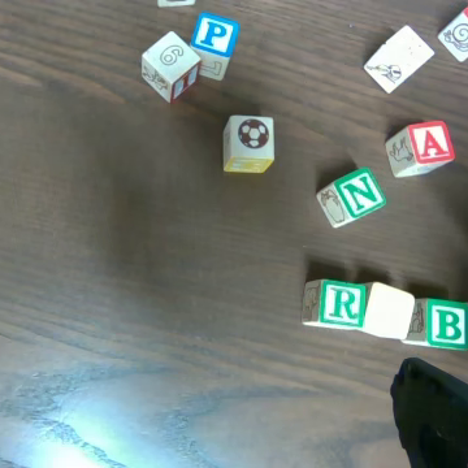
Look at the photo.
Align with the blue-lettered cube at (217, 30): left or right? Going by the photo, right.
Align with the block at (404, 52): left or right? Going by the photo, right.
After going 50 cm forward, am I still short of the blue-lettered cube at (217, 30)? No
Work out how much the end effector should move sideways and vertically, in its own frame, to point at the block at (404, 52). To line the gripper up with the block at (404, 52) in its own frame, it should move 16.4 cm right and 5.7 cm up.
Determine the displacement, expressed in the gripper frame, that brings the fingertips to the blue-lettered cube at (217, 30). Shift 2.6 cm right, 7.1 cm up and 25.9 cm forward.
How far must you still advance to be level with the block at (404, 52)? 26.4 cm forward.
